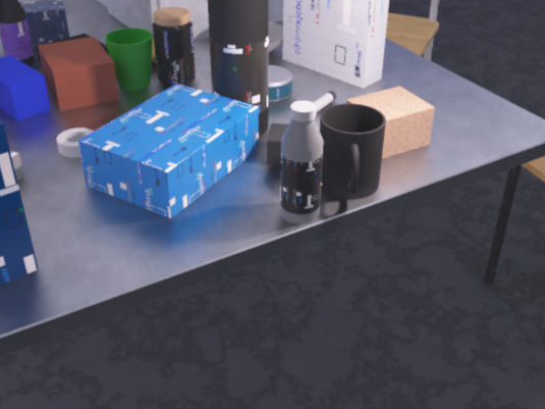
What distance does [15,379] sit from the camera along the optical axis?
173.5 cm

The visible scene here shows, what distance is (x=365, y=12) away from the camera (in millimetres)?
1144

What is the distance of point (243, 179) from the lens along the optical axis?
3.184 feet

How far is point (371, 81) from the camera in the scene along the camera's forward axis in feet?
4.029

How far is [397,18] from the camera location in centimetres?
259.1

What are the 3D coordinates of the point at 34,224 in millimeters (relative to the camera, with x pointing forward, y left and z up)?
(879, 306, -26)

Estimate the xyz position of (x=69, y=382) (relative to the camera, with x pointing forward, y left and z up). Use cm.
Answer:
(172.8, 50.9, -44.7)

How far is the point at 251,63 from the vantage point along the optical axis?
0.996m

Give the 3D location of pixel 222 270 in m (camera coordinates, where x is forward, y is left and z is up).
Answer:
(0.839, 0.061, -0.081)

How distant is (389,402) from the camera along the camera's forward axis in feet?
5.513

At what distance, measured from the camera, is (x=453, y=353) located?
5.943 feet

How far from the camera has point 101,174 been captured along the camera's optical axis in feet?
3.032
